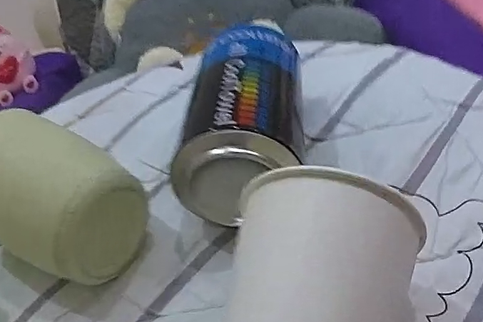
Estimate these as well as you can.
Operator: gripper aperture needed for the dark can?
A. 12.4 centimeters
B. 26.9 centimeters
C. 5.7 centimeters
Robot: C
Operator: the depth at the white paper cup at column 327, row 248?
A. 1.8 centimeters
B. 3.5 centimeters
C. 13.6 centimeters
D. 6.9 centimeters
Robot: C
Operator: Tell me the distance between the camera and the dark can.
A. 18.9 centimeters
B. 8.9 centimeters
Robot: A
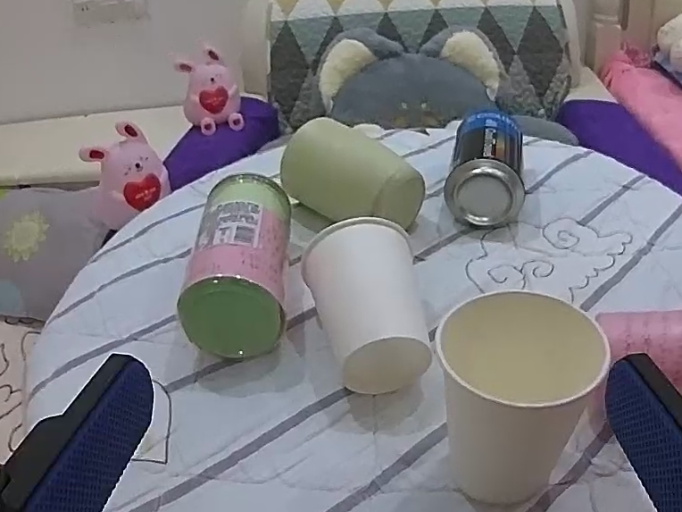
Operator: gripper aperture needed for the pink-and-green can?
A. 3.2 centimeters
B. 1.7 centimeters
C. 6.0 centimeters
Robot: C
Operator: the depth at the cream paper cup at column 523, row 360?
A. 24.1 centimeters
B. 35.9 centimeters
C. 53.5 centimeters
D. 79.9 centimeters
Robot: A
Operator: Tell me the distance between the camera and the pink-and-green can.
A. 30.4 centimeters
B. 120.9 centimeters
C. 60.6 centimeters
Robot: A
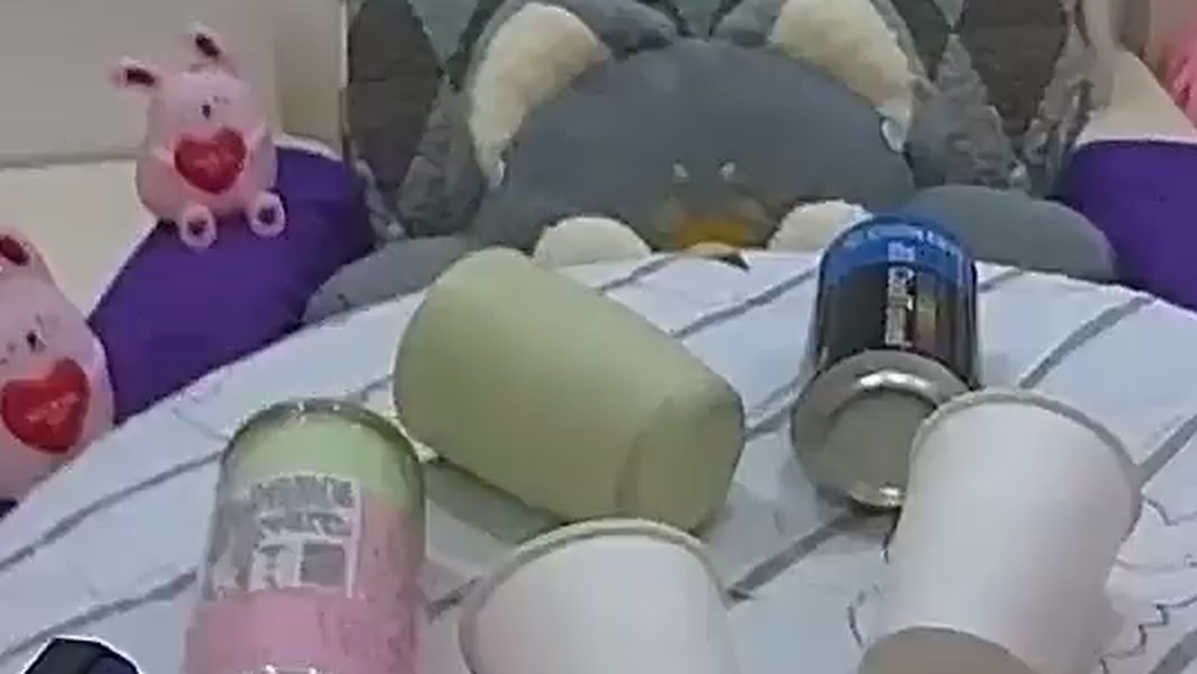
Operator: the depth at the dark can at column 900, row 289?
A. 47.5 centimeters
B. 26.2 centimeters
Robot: A
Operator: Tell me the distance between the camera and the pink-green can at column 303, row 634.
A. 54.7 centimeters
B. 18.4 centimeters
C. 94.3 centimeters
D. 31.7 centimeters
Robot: D
